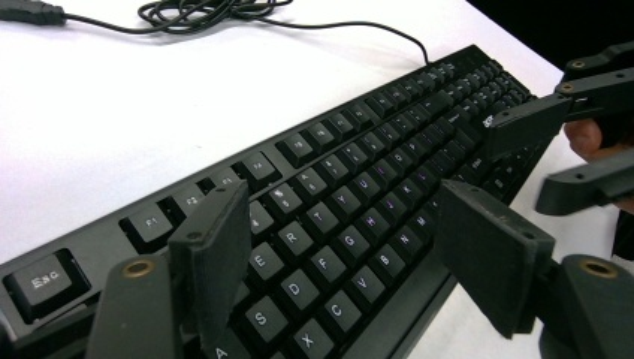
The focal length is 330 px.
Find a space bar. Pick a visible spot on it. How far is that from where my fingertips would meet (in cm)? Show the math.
Where the fingertips would meet: at (344, 201), depth ≈ 11.4 cm
Space bar: at (377, 343), depth ≈ 14.2 cm
Ahead = object depth − fingertip depth = 14.2 − 11.4 = 2.8 cm
Right of the fingertips ≈ 1.7 cm
Down from the fingertips ≈ 6.4 cm
Straight-line distance = √(ahead² + right² + down²) = √(2.8² + 1.7² + 6.4²) = 7.2 cm
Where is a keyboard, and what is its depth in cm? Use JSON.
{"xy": [346, 287], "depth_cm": 15.2}
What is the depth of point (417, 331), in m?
0.16
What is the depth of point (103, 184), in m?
0.16
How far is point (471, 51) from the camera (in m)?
0.35
